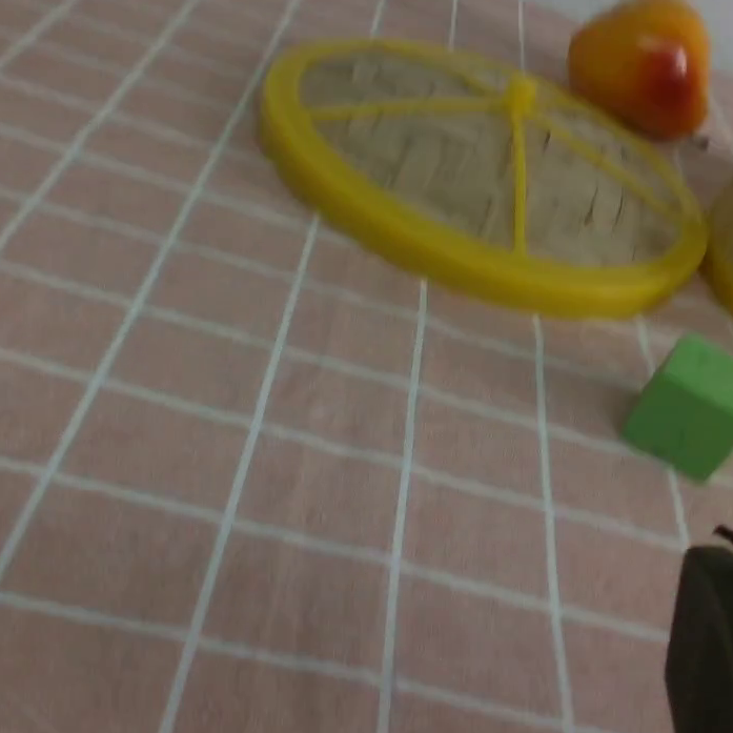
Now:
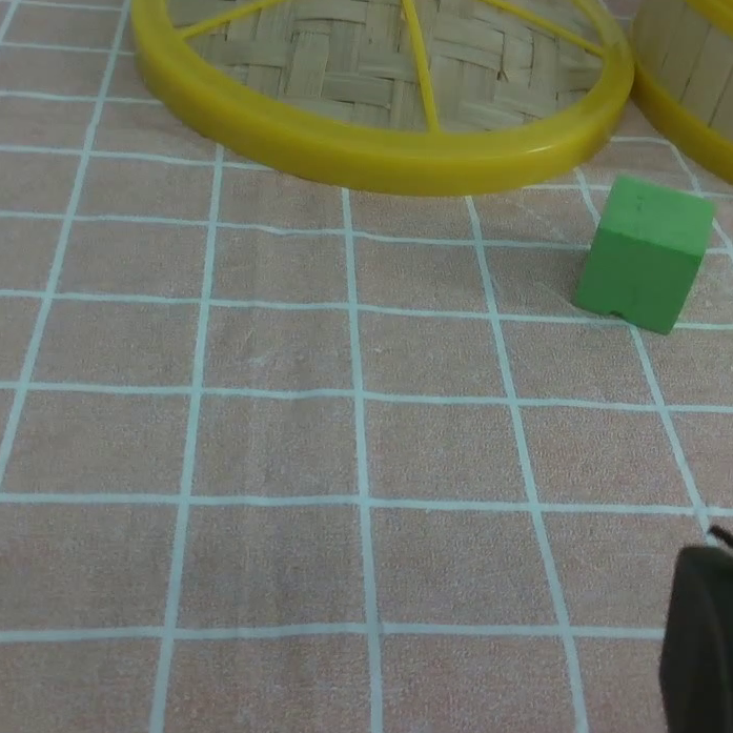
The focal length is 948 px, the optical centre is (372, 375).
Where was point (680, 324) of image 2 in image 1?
[716, 477]
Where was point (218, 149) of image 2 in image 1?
[314, 217]
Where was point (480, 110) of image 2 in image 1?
[562, 240]
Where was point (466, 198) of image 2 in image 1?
[533, 316]
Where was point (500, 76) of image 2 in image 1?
[586, 221]
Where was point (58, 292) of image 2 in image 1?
[145, 305]
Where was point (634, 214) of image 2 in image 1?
[695, 369]
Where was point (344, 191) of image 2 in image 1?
[423, 282]
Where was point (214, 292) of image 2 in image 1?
[287, 341]
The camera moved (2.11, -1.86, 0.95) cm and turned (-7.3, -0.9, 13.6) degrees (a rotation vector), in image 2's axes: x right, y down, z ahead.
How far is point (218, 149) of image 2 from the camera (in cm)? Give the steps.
Same point in image 1: (314, 217)
Lens distortion: small
With the camera's turn undone = (314, 217) rotated by (7.3, 0.9, -13.6) degrees = (276, 108)
Disparity in x = 276 - 218 = 58 px
Pixels from centre = 276 - 372 = -96 px
Depth = (focal length · move right - pixels from centre · move ahead) / disparity = (948 · 2.11 - (-96) · 0.95) / 58 = (2000.28 - (-91.2)) / 58 = 2091.48 / 58 = 36.1 cm
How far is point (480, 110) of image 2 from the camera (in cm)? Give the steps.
Same point in image 1: (562, 240)
Lens distortion: small
With the camera's turn undone = (562, 240) rotated by (7.3, 0.9, -13.6) degrees = (530, 70)
Disparity in x = 530 - 480 = 50 px
Pixels from centre = 530 - 372 = 158 px
Depth = (focal length · move right - pixels from centre · move ahead) / disparity = (948 · 2.11 - 158 · 0.95) / 50 = (2000.28 - 150.1) / 50 = 1850.18 / 50 = 37.0 cm
